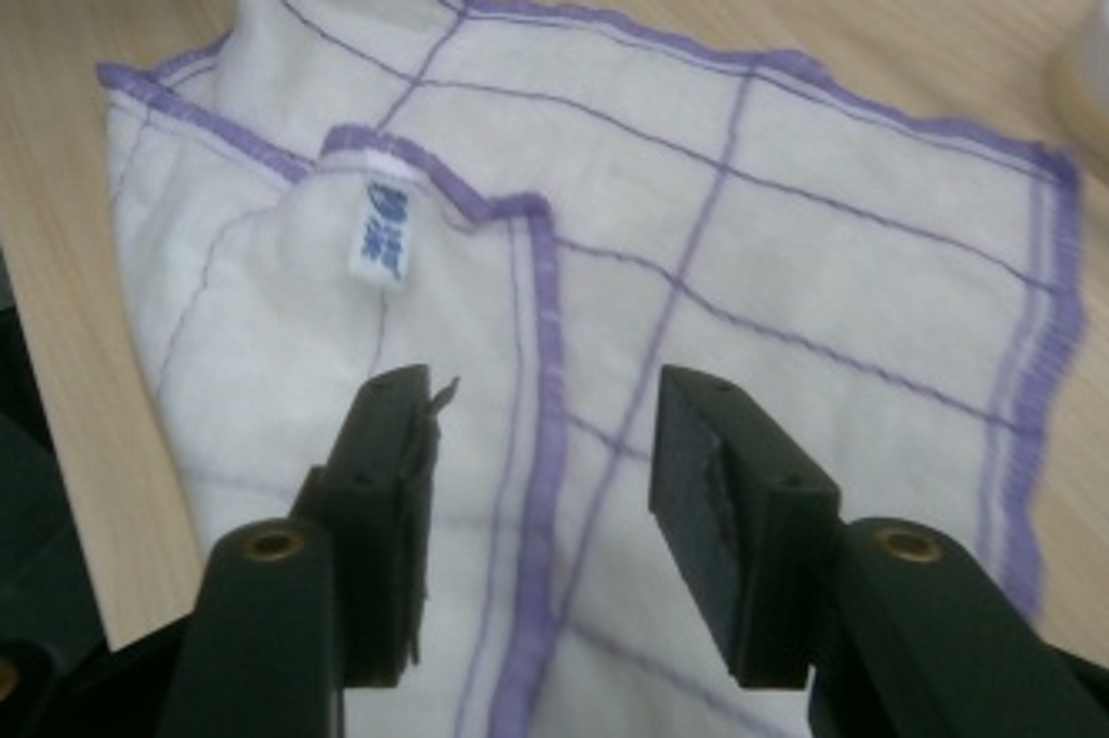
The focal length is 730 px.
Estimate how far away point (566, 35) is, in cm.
22.8
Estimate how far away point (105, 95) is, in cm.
22.5
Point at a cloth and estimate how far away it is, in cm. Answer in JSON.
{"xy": [529, 198], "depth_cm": 19.8}
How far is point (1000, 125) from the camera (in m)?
0.204
